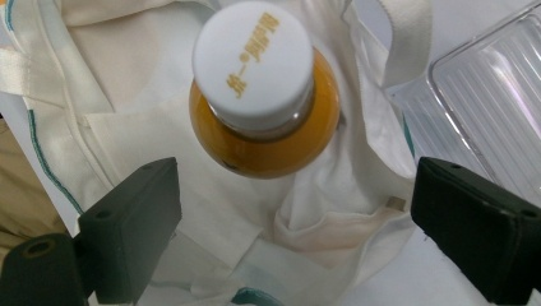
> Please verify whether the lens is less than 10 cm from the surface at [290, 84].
Yes.
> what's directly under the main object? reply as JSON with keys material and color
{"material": "fabric", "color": "off-white"}
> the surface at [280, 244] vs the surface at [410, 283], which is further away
The surface at [410, 283].
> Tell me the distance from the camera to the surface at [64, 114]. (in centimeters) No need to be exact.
Approximately 17 cm.
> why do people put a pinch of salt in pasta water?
It seasons the pasta as it cooks.
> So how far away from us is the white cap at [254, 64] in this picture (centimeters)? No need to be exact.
Approximately 7 cm.
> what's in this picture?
A bottle of orange-brown liquid sits on off-white fabric between two dark gripper fingers, with a clear ribbed plastic container off to the right.
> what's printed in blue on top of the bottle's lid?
The printing on the lid is gold or yellowish, not blue.
